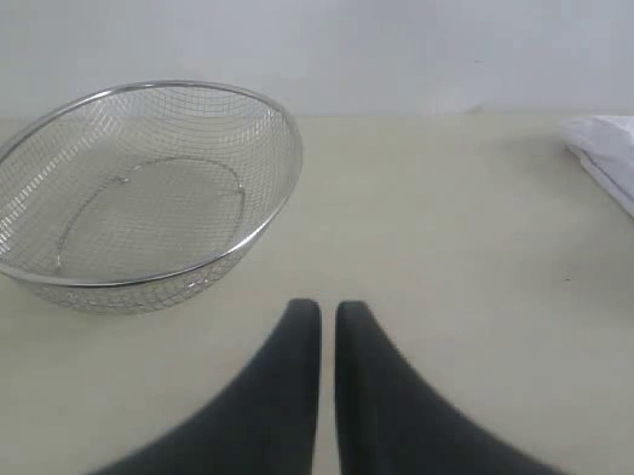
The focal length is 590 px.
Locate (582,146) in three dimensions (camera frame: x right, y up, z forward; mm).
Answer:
(282, 96, 624)

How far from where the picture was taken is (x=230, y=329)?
1.297 ft

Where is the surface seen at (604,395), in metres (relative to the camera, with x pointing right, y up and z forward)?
(0.175, -0.096, 0.366)

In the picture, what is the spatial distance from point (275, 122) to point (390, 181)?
0.124m

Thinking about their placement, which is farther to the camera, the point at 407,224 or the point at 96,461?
the point at 407,224

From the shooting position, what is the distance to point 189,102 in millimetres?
592

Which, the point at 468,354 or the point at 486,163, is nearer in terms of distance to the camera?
the point at 468,354

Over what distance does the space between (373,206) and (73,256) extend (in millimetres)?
248

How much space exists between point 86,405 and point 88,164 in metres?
0.258

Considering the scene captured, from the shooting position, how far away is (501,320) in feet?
1.365

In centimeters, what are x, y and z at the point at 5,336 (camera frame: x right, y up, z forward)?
(-19.2, -6.1, 38.1)

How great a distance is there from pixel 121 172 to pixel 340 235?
0.691 ft

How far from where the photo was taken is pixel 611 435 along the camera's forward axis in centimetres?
34.2

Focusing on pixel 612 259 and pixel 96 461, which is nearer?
pixel 96 461

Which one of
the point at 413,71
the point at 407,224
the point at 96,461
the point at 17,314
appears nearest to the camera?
the point at 96,461

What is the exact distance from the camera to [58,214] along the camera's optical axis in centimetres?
47.5

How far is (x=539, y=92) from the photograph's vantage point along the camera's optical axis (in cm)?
72.6

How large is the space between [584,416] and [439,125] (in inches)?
16.26

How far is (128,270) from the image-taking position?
1.420 feet

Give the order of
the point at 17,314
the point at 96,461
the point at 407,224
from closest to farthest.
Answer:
the point at 96,461 → the point at 17,314 → the point at 407,224

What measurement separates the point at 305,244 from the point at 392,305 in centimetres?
9.3

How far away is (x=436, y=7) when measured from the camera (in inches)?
24.62

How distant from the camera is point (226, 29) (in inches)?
23.72
